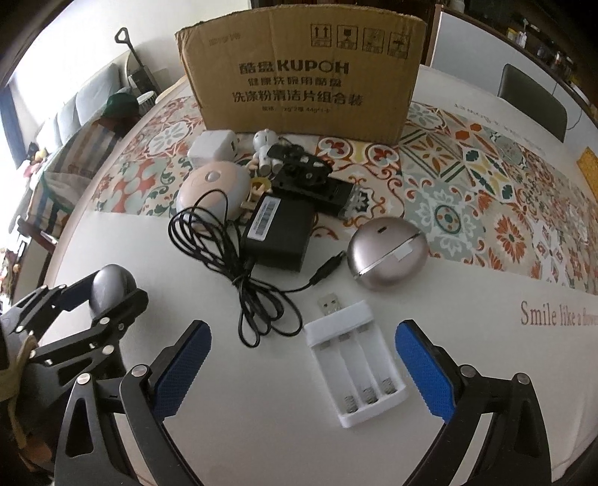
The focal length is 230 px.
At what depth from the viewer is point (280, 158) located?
154mm

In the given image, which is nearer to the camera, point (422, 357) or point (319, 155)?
point (422, 357)

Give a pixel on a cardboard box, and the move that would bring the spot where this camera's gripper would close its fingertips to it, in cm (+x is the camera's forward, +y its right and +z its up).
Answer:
(303, 75), offset (3.1, -0.1, 20.1)

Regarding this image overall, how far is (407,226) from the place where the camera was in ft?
0.490

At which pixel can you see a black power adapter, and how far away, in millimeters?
(280, 234), 149 millimeters

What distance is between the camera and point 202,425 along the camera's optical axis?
0.122 metres

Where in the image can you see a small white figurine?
[265, 150]

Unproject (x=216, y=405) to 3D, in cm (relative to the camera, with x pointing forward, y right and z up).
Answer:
(12.9, -6.0, -10.4)

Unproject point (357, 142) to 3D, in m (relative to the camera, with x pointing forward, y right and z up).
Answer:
(0.227, 0.060, 0.127)

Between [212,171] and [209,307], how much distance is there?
11.1 cm

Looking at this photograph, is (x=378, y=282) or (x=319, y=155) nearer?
(x=378, y=282)

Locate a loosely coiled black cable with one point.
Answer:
(243, 284)

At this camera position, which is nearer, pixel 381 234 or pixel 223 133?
pixel 381 234

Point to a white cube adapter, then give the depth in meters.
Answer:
(211, 148), 0.198 meters

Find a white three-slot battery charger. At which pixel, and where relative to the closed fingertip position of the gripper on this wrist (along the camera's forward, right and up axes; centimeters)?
[353,368], offset (0.4, 3.2, -3.5)

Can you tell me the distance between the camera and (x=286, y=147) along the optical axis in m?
0.158

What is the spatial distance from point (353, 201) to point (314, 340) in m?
0.106

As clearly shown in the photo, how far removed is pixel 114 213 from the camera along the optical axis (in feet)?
0.696

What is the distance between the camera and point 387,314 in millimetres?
152

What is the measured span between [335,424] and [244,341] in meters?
0.083

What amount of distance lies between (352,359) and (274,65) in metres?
0.247

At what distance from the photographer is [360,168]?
211 millimetres

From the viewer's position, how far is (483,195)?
194 mm
